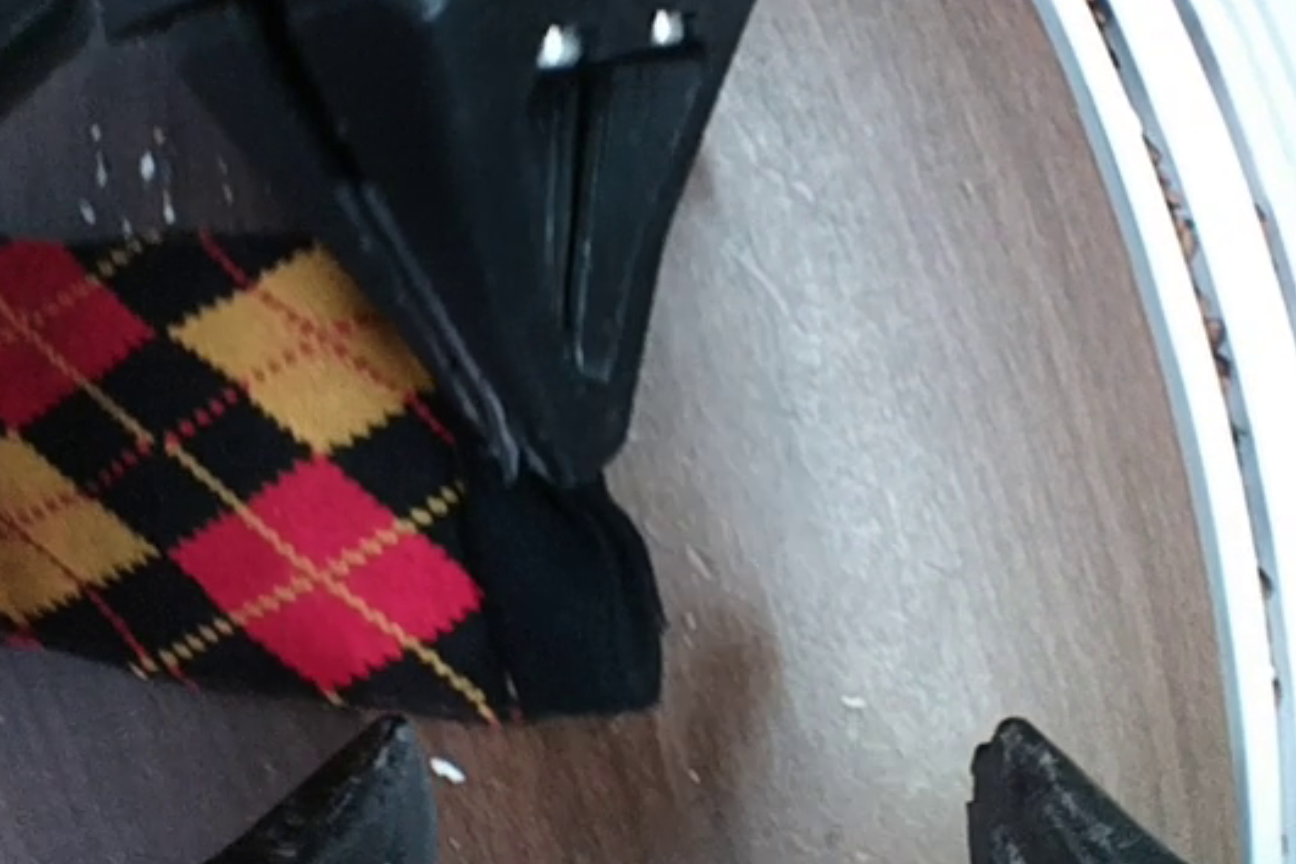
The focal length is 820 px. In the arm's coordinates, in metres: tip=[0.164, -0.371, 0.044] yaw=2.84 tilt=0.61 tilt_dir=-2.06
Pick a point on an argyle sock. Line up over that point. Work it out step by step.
Argyle sock: at (179, 464)
Where the gripper would land: (672, 697)
Offset right in the image ≈ -0.084 m
Offset up in the image ≈ 0.037 m
Image right, in the arm's axes = (cos(yaw), sin(yaw)) = (cos(2.84), sin(2.84)) = (-0.955, 0.297)
Image up, in the arm's axes = (-sin(yaw), cos(yaw)) = (-0.297, -0.955)
Move = offset right × image right + offset up × image up = -0.084 × (-0.955, 0.297) + 0.037 × (-0.297, -0.955) = (0.069, -0.060) m
New position = tip + move = (0.164, -0.371) + (0.069, -0.060) = (0.233, -0.431) m
Distance to move = √(0.069² + (-0.060)²) = 0.091 m
Lined up already (within 0.02 m)? 0.091 ≥ 0.02, so no
